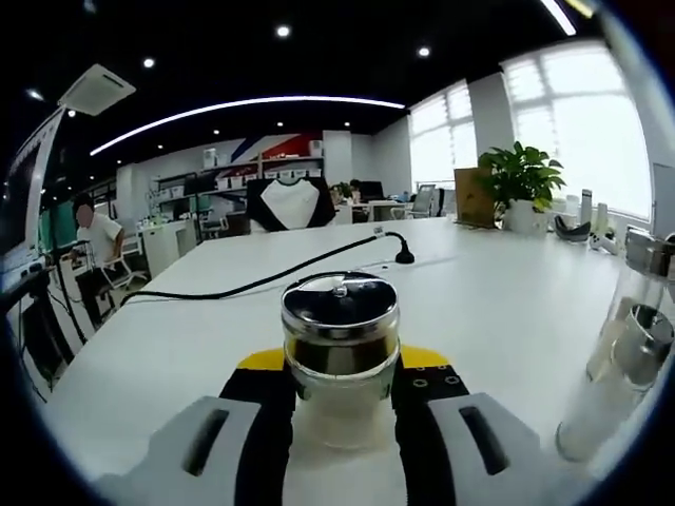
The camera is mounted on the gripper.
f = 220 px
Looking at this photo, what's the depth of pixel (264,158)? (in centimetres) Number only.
445.0
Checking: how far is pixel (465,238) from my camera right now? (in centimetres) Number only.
58.7
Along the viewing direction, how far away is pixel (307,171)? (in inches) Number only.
182.0
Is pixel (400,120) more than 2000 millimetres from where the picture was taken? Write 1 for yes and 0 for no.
1
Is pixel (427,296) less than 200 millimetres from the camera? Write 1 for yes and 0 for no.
0
